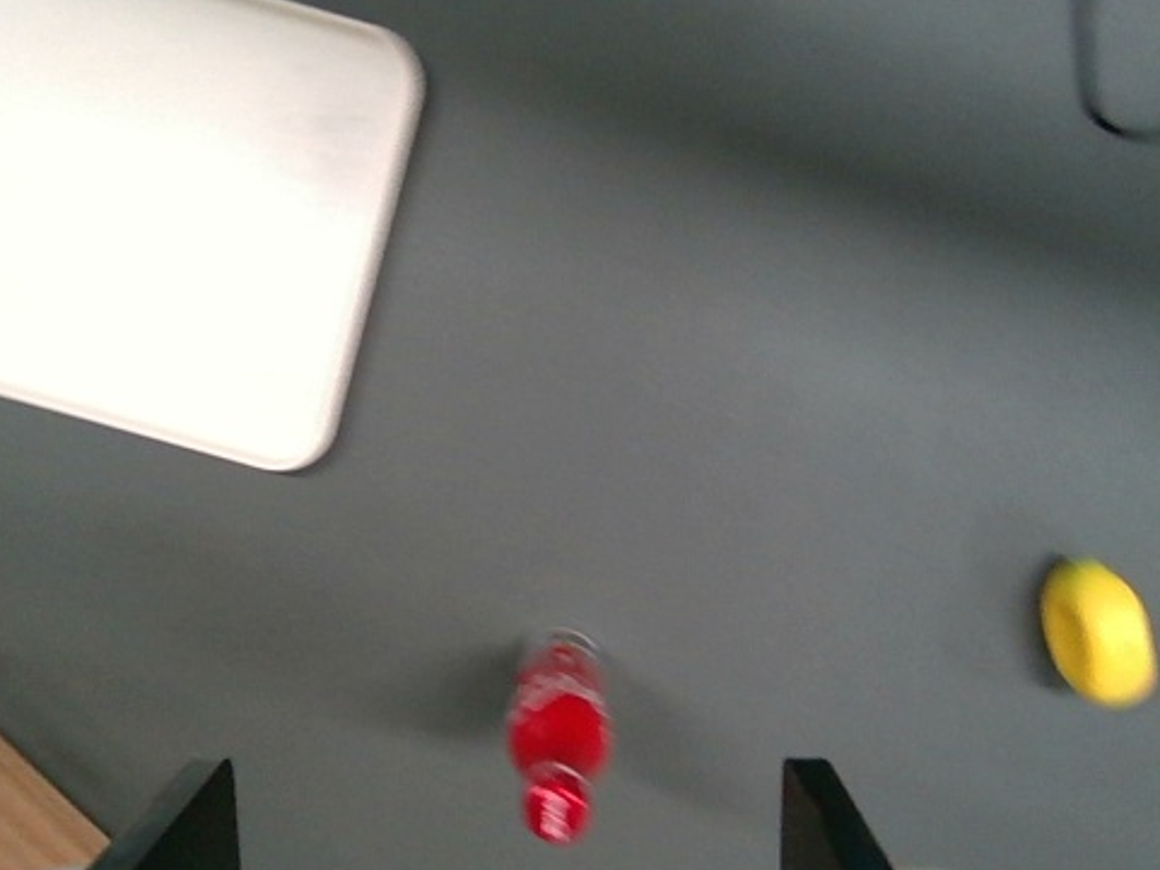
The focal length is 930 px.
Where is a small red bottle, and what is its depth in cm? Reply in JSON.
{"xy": [558, 716], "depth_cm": 46.8}
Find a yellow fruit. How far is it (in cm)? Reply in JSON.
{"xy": [1100, 639], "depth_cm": 53.9}
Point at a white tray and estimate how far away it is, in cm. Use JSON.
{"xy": [88, 179], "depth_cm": 55.7}
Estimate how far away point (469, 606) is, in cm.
58.9
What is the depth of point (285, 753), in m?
0.60
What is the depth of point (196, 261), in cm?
56.3
